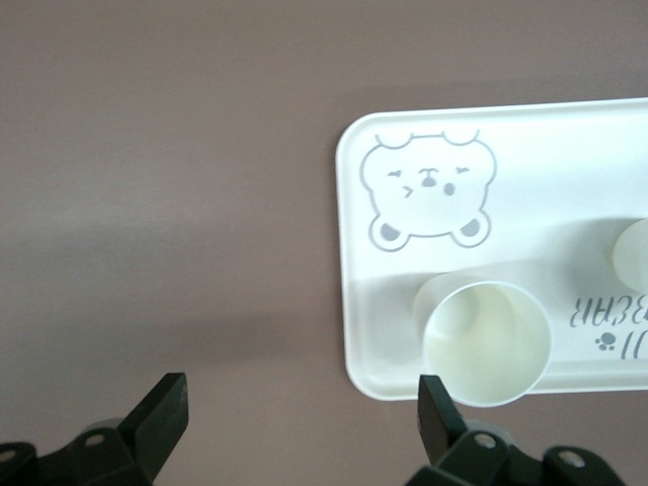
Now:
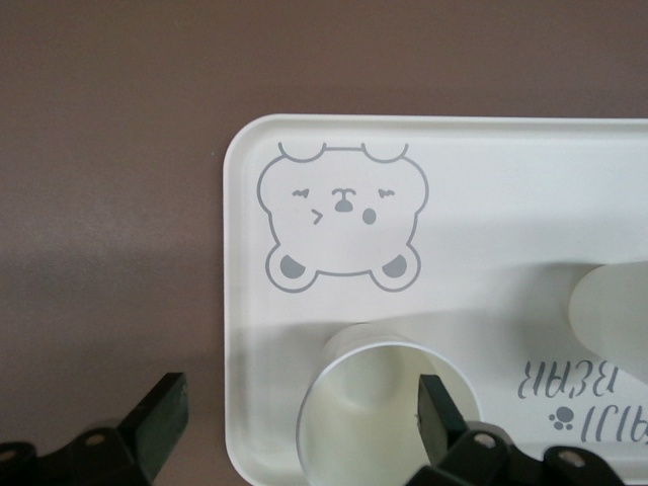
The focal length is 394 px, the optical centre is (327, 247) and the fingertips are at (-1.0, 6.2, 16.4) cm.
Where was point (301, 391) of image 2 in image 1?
[400, 327]
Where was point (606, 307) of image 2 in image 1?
[644, 252]
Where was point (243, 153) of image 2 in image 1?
[348, 145]
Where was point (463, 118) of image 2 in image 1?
[526, 106]
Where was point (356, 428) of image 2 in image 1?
[447, 351]
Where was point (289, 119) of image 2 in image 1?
[384, 117]
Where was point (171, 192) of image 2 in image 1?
[293, 178]
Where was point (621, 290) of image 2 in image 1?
out of view
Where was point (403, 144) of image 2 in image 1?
[475, 129]
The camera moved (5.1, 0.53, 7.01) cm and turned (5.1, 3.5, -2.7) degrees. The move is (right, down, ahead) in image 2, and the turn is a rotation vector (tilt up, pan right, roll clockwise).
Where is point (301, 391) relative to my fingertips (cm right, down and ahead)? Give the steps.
Same point in image 1: (400, 327)
Lens distortion: small
Without the rotation = (400, 327) rotated by (-5.1, -3.5, 2.7) degrees = (372, 366)
Parallax in x = 372 - 301 = 71 px
Pixels from centre = 372 - 327 = 45 px
Depth = (focal length * move right - pixels from centre * move ahead) / parallax = (394 * 5.1 - 45 * 7.01) / 71 = (2009.4 - 315.45) / 71 = 1693.95 / 71 = 23.9 cm
Right of the camera = (x - centre x) * depth / focal length = (301 - 327) * 23.9 / 394 = -1.6 cm
Down from the camera = (y - centre y) * depth / focal length = (391 - 247) * 23.9 / 394 = 8.7 cm
Offset = (right, down, depth) - fingertips = (-1.6, 8.7, 23.9) - (-1.0, 6.2, 16.4) = (-0.6, 2.5, 7.5) cm
Is that point where the fingertips would close? no
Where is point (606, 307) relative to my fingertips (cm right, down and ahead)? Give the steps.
Same point in image 1: (644, 252)
Lens distortion: small
Without the rotation = (644, 252) rotated by (-5.1, -3.5, 2.7) degrees = (607, 300)
Parallax in y = 300 - 307 = -7 px, too small to triangulate
Depth: about 20.8 cm
Right of the camera: about 15.0 cm
Down from the camera: about 3.2 cm
Offset = (right, down, depth) - fingertips = (15.0, 3.2, 20.8) - (-1.0, 6.2, 16.4) = (16.0, -3.0, 4.4) cm
Is that point where the fingertips would close? no
